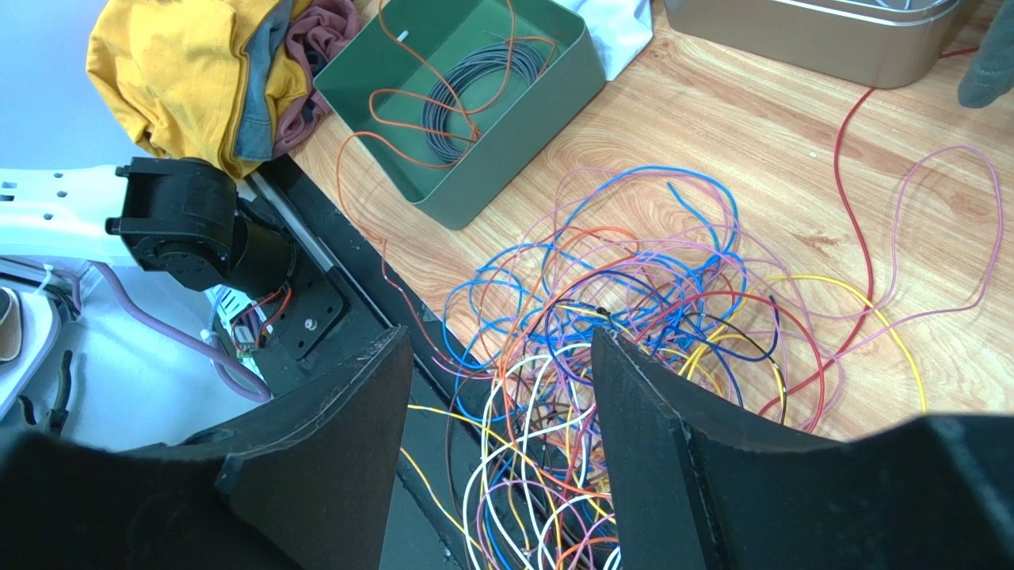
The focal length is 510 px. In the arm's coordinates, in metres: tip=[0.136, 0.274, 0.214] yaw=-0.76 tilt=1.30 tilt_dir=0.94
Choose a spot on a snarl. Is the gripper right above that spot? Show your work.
Snarl: pixel (619, 296)
Where the gripper would land: (636, 421)
Offset right in the image ≈ -0.003 m
Offset up in the image ≈ 0.083 m
Image right, in the arm's axes = (cos(yaw), sin(yaw)) = (cos(-0.76), sin(-0.76)) = (0.725, -0.689)
Image up, in the arm's axes = (-sin(yaw), cos(yaw)) = (0.689, 0.725)
Move = offset right × image right + offset up × image up = -0.003 × (0.725, -0.689) + 0.083 × (0.689, 0.725) = (0.055, 0.062) m
New position = tip + move = (0.136, 0.274) + (0.055, 0.062) = (0.191, 0.336) m
Length of the move = √(0.055² + 0.062²) = 0.083 m
Lined up (within 0.02 m)? 0.083 ≥ 0.02, so no
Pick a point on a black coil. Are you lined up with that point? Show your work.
Black coil: pixel (476, 89)
Where the gripper would land: (636, 421)
Offset right in the image ≈ -0.113 m
Offset up in the image ≈ 0.300 m
Image right, in the arm's axes = (cos(yaw), sin(yaw)) = (cos(-0.76), sin(-0.76)) = (0.725, -0.689)
Image up, in the arm's axes = (-sin(yaw), cos(yaw)) = (0.689, 0.725)
Move = offset right × image right + offset up × image up = -0.113 × (0.725, -0.689) + 0.300 × (0.689, 0.725) = (0.125, 0.295) m
New position = tip + move = (0.136, 0.274) + (0.125, 0.295) = (0.261, 0.569) m
Length of the move = √(0.125² + 0.295²) = 0.320 m
Lined up (within 0.02 m)? 0.320 ≥ 0.02, so no
